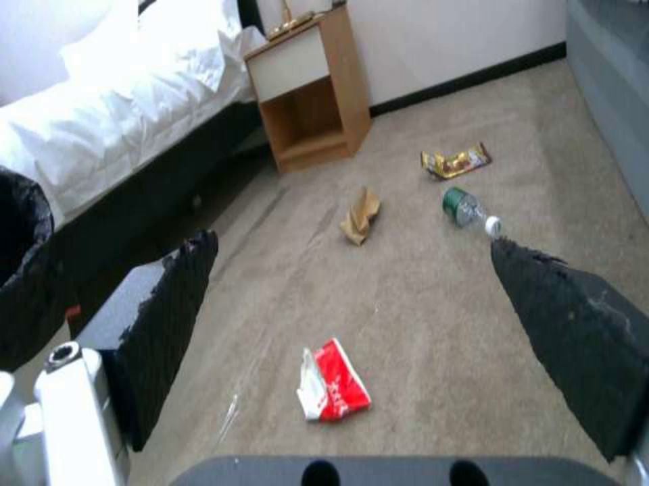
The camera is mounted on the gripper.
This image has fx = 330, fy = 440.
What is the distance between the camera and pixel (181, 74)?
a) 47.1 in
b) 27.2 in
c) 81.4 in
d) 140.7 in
a
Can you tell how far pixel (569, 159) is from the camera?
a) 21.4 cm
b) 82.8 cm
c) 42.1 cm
b
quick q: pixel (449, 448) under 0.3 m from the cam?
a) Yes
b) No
b
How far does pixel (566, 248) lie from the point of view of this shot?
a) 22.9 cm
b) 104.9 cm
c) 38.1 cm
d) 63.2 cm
d
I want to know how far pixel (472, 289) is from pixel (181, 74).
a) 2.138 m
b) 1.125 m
b
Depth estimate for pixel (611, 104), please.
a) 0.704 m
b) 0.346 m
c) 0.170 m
a
